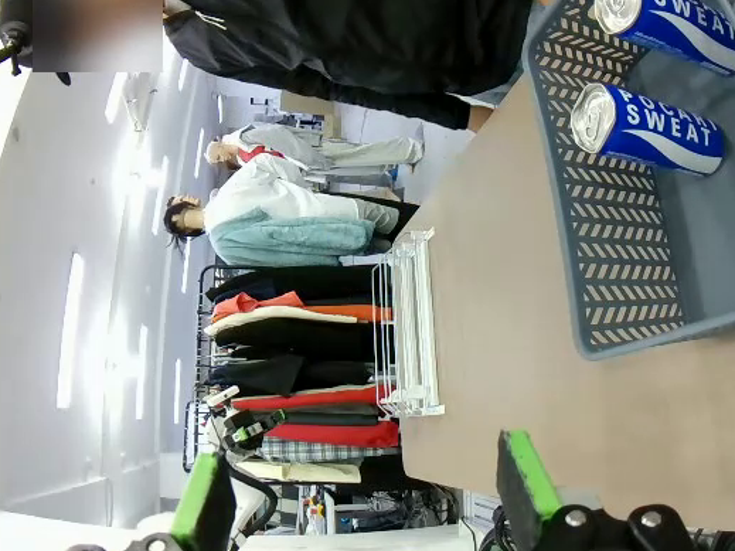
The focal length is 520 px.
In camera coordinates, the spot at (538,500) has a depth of 102mm.
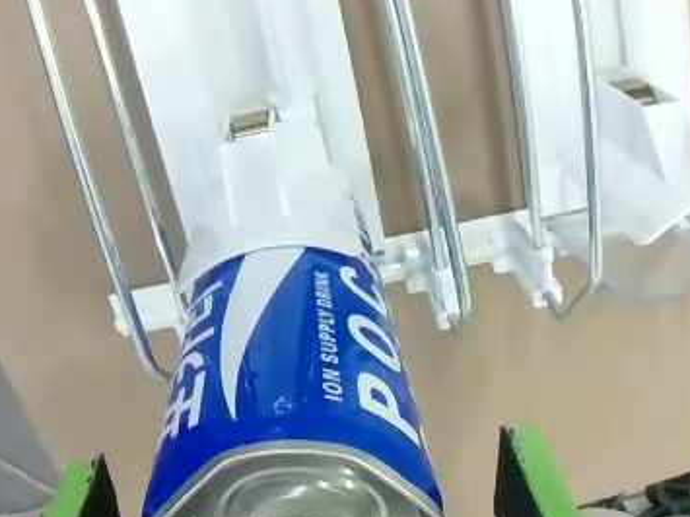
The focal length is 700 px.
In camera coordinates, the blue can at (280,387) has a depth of 115mm.
